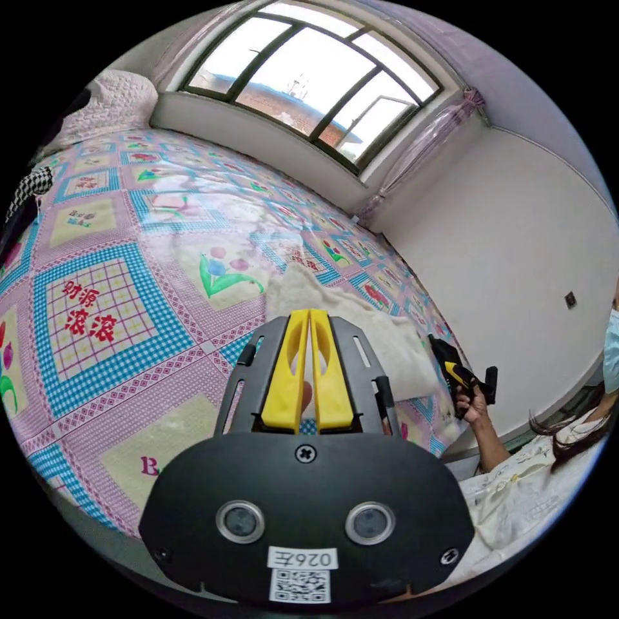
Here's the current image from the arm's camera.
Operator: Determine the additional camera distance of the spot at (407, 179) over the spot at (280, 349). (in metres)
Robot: 1.23 metres
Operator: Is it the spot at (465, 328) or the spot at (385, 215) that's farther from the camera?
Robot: the spot at (385, 215)
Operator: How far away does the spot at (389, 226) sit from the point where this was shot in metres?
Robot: 1.83 metres
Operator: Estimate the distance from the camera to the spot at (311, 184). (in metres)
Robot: 1.45 metres
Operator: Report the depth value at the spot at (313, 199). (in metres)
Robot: 1.23 metres
